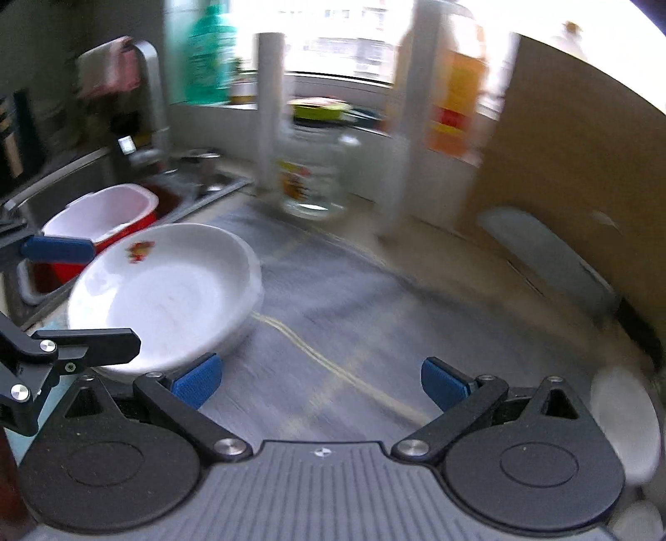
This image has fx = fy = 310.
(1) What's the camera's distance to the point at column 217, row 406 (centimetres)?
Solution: Roughly 20.6 centimetres.
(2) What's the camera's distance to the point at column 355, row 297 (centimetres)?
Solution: Roughly 30.3 centimetres.
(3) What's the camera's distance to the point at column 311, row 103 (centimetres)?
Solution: Roughly 33.1 centimetres.
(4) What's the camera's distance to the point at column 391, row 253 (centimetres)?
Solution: Roughly 36.5 centimetres.
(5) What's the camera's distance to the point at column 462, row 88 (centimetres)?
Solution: Roughly 29.7 centimetres.
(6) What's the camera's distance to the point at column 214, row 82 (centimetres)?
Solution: Roughly 52.9 centimetres.
